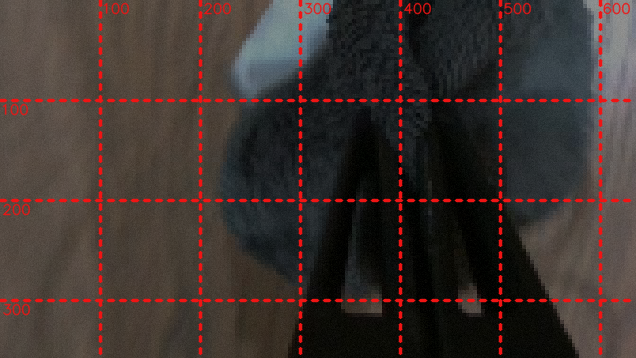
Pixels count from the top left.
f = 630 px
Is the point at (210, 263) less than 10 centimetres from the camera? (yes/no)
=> no
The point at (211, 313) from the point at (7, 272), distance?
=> ~8.6 centimetres
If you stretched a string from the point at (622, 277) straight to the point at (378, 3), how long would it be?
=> I get 17.3 centimetres.
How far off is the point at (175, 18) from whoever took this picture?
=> About 22.5 centimetres from the camera.
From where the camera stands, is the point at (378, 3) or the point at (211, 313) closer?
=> The point at (378, 3) is closer to the camera.
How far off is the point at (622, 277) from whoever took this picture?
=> About 24.2 centimetres.
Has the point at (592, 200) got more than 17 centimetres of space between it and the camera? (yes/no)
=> yes
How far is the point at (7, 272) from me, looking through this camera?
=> 26.8 centimetres from the camera.
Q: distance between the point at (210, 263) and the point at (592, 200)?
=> Roughly 15.0 centimetres.
